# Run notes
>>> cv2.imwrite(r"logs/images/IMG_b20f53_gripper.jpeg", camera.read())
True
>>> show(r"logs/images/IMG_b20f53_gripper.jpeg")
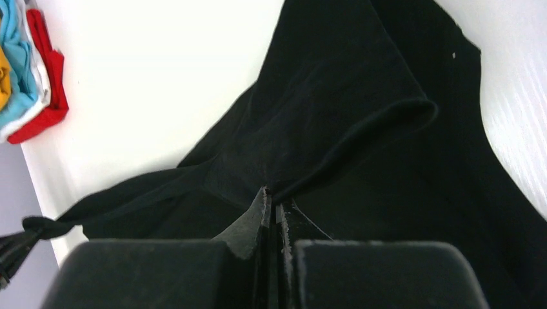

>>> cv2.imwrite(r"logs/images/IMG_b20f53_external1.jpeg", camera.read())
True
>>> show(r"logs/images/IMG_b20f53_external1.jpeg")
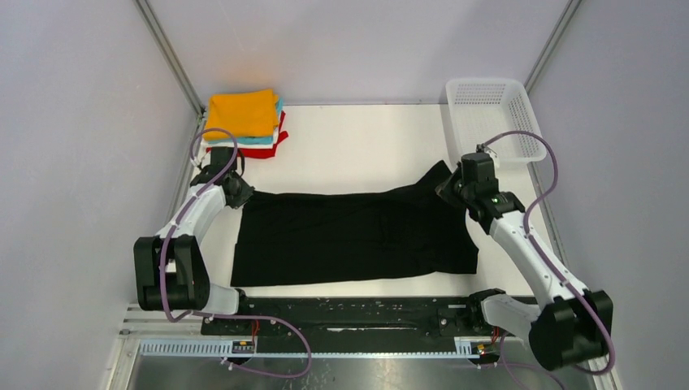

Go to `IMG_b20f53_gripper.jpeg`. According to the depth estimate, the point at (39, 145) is 24.1 inches from the camera.
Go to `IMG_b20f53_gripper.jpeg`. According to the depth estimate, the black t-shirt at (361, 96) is 9.7 inches from the camera.
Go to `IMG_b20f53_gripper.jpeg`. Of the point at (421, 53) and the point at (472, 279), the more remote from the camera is the point at (421, 53).
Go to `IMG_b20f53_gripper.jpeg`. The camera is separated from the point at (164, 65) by 15.1 inches.
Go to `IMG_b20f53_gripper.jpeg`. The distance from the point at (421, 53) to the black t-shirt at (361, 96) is 2.3 inches.
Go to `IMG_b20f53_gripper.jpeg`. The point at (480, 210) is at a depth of 8.9 inches.
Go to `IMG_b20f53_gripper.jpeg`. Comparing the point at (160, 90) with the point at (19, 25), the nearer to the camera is the point at (160, 90).
